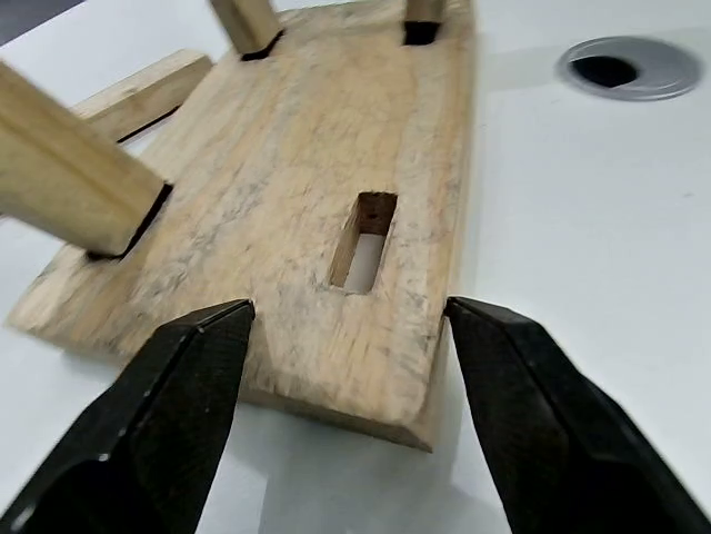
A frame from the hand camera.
So how far away from us is the slotted wooden seat board at [278, 189] in this picture? Tell me briefly. Answer: 128 millimeters.
Please report the distance between the lens and point [298, 404]. Answer in a sentence. Answer: It's 92 millimeters away.
Find the depth of point [468, 336]. Tell me briefly. Answer: Maybe 82 millimeters.
Along the viewing direction, how far away is point [603, 94]? Tell me briefly. Answer: Roughly 164 millimeters from the viewpoint.
Which is nearer to the camera, would you say: point [397, 304] or point [361, 148]? Answer in a sentence. Answer: Point [397, 304] is the nearer one.
What distance separates point [399, 304] from the camera? Answer in a sentence. Answer: I'd say 93 millimeters.
